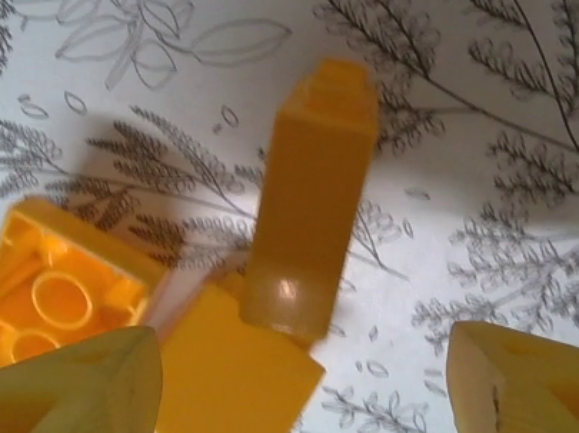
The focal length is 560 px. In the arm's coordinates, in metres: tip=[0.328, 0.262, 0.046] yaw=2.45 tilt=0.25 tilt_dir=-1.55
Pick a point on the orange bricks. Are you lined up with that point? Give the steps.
Orange bricks: pixel (315, 189)
Going straight down, the gripper lands at: (304, 348)
Offset right in the picture ≈ 0.002 m
Offset up in the picture ≈ 0.029 m
Picture right, in the arm's axes = (cos(yaw), sin(yaw)) = (cos(2.45), sin(2.45)) = (-0.770, 0.638)
Picture up, in the arm's axes = (-sin(yaw), cos(yaw)) = (-0.638, -0.770)
Move = offset right * picture right + offset up * picture up = 0.002 * (-0.770, 0.638) + 0.029 * (-0.638, -0.770) = (-0.020, -0.021) m
Goal = tip + move = (0.328, 0.262) + (-0.020, -0.021) = (0.308, 0.241) m
Distance to move = sqrt((-0.020)^2 + (-0.021)^2) = 0.029 m
Lined up (within 0.02 m)? 0.029 >= 0.02, so no
